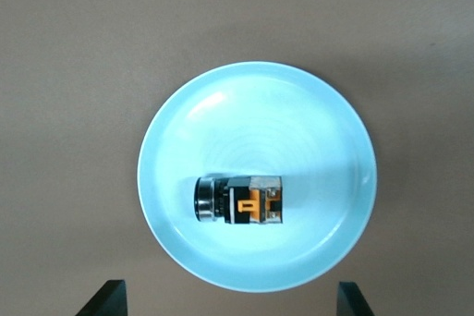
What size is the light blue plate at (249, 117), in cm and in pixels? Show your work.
Physical span: about 18.5 cm
Edges: (138, 176), (375, 176)
Span in the image = 375 - 138 = 237 px
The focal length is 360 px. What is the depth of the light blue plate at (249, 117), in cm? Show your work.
Depth = focal length * physical span / span in the image = 360 * 18.5 / 237 = 28.1 cm
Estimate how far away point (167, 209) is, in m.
0.29
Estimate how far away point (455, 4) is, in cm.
26.3
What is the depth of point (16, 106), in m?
0.29
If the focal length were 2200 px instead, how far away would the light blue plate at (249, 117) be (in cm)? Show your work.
Depth = focal length * physical span / span in the image = 2200 * 18.5 / 237 = 171.7 cm
